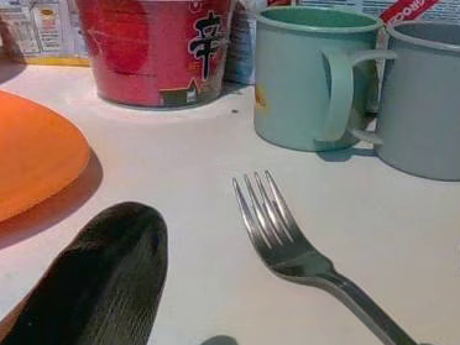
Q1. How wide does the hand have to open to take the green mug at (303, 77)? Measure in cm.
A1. About 8.2 cm.

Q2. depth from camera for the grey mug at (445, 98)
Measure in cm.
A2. About 28.7 cm.

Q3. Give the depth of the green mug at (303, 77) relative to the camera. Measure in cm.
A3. About 31.3 cm.

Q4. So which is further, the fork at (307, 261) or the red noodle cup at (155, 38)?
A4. The red noodle cup.

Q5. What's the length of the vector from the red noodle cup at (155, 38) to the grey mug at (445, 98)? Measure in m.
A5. About 0.208 m.

